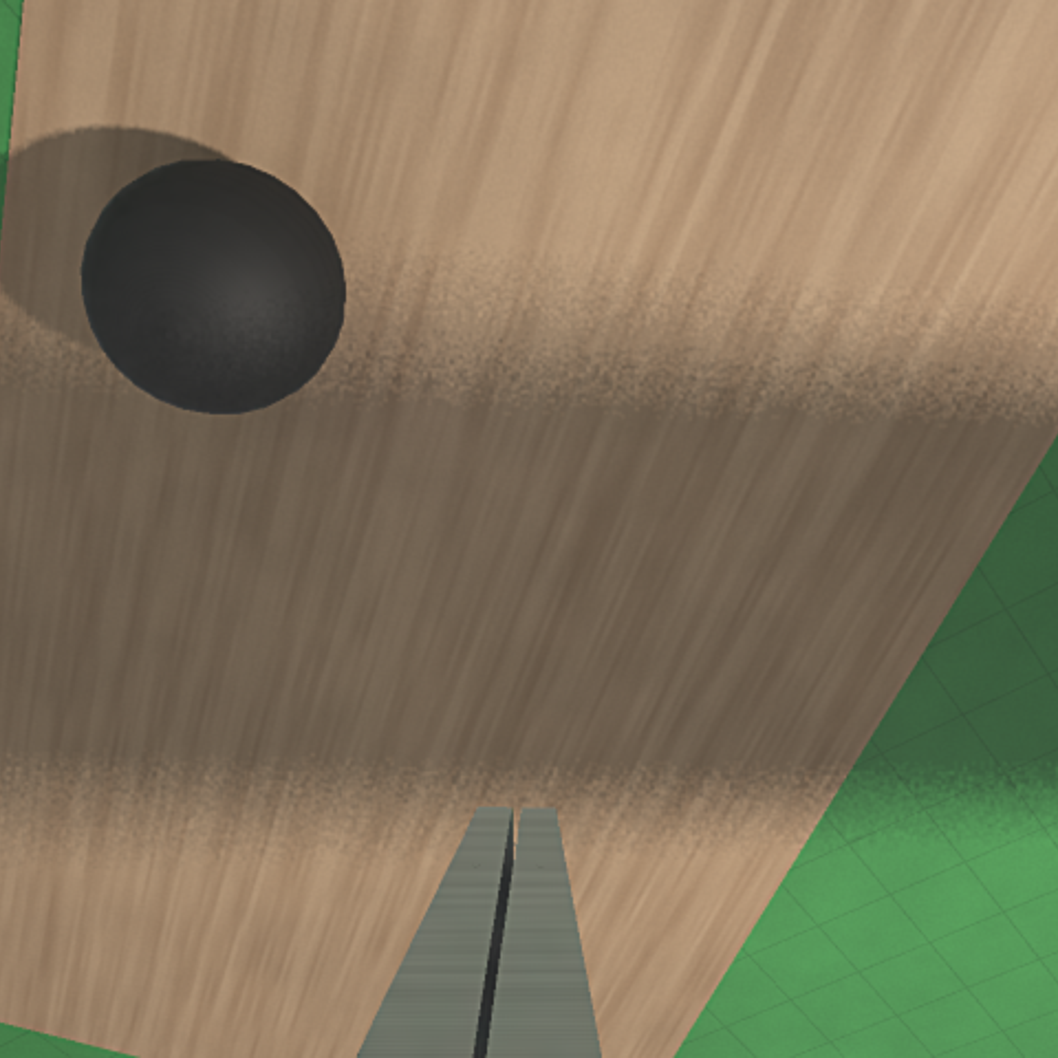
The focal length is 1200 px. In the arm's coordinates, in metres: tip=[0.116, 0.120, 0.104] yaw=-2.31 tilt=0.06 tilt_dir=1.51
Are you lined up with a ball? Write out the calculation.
Ball: at (212, 287)
Where the gripper would land: (587, 397)
Offset right in the picture ≈ -0.055 m
Offset up in the picture ≈ 0.035 m
Picture right, in the arm's axes = (cos(yaw), sin(yaw)) = (cos(-2.31), sin(-2.31)) = (-0.674, -0.739)
Picture up, in the arm's axes = (-sin(yaw), cos(yaw)) = (0.739, -0.674)
Move = offset right * picture right + offset up * picture up = -0.055 * (-0.674, -0.739) + 0.035 * (0.739, -0.674) = (0.063, 0.017) m
Target = tip + move = (0.116, 0.120) + (0.063, 0.017) = (0.179, 0.137) m
Length of the move = sqrt(0.063^2 + 0.017^2) = 0.065 m
Lined up (within 0.02 m)? 0.065 >= 0.02, so no
